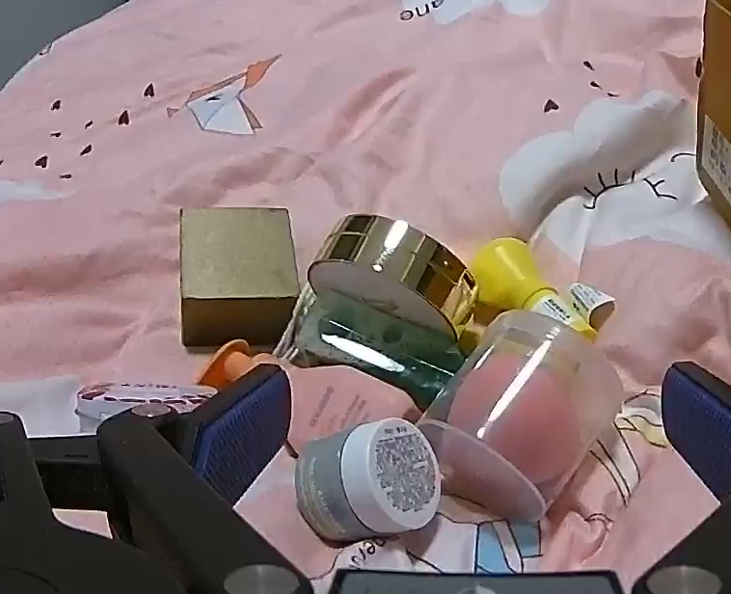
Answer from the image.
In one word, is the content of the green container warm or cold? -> Unknown
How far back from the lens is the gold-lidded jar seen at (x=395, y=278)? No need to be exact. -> Roughly 299 millimetres
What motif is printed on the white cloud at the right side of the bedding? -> The cloud bears a closed eye with dark lashes.
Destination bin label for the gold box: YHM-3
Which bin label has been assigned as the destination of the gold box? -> The gold box is assigned to the bin labelled YHM-3.
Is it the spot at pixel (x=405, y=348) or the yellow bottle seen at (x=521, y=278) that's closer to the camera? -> The spot at pixel (x=405, y=348)
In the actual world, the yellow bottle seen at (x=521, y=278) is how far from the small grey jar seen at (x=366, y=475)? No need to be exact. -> Roughly 167 millimetres
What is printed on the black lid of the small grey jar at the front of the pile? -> The lid of that jar is white rather than black, and it bears a patch of dense grey print.
